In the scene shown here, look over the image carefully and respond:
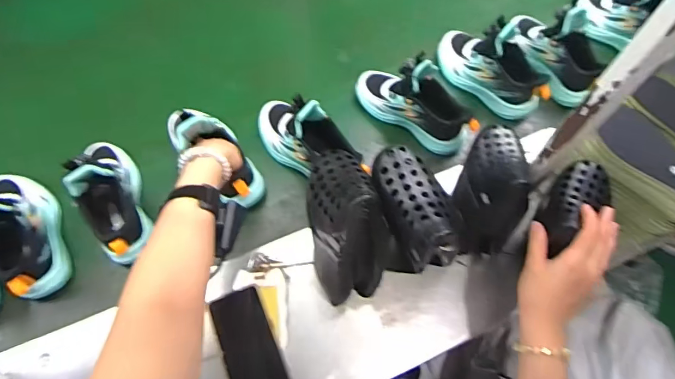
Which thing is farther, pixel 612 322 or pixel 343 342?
pixel 612 322

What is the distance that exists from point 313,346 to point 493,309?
10.16 inches

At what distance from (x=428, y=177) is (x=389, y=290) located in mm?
218

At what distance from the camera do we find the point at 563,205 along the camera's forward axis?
51.2 centimetres

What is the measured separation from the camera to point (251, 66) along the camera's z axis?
1043 millimetres

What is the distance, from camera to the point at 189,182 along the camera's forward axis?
513 mm

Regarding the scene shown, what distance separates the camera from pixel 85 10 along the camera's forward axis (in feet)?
2.750

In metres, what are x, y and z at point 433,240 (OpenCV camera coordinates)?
(0.090, 0.049, 0.405)

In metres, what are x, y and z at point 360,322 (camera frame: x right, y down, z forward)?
(0.032, 0.183, 0.592)

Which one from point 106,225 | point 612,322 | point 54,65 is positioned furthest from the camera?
point 54,65

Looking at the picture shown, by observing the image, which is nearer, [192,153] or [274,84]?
[192,153]

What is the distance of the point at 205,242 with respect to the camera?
1.537ft

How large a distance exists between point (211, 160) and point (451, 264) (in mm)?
367

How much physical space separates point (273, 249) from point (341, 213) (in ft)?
0.881

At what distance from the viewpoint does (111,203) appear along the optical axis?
2.103 feet

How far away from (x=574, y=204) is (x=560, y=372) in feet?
0.621

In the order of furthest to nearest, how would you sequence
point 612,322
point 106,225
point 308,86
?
point 308,86, point 612,322, point 106,225

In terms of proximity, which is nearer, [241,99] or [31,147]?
[31,147]

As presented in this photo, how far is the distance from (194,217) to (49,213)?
0.322 metres

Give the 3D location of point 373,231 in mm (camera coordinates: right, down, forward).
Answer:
(37, 44, 451)

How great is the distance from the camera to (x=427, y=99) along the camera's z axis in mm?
722

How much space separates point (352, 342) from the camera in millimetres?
582

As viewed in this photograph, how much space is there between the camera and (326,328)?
0.585 meters
